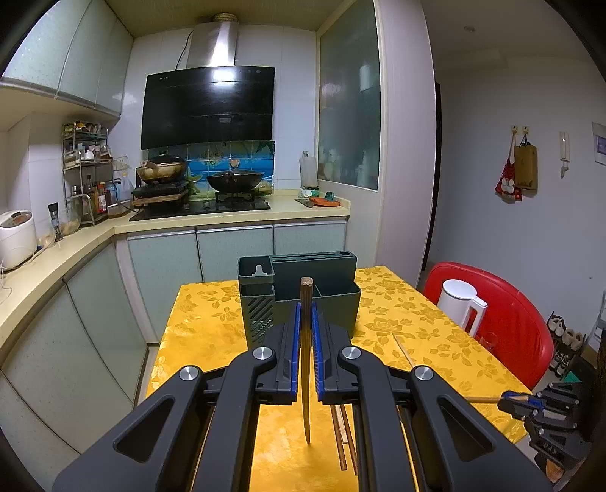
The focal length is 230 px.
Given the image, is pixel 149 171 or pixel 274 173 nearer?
pixel 149 171

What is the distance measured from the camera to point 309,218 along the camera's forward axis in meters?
1.126

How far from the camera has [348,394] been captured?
0.199ft

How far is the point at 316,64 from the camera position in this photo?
1.311 m

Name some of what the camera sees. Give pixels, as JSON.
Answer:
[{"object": "rice cooker", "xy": [17, 238]}, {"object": "brown wooden chopstick", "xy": [306, 363]}]

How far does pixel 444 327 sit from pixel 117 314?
1.258m

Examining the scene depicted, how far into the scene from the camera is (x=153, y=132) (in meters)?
1.073

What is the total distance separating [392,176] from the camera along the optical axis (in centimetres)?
87.4

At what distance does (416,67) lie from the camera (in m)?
0.717

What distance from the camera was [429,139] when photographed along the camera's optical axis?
864 mm

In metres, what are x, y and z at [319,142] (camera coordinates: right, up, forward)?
(0.121, 0.762, 1.498)

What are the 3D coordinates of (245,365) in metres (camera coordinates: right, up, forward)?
(-0.018, -0.037, 0.067)

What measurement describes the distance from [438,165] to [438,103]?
26.22 inches

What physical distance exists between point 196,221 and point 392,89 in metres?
1.023

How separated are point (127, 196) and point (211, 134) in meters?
0.678

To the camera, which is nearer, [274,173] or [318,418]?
[318,418]

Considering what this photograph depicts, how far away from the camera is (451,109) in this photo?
1.618 metres

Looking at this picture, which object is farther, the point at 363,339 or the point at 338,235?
the point at 338,235
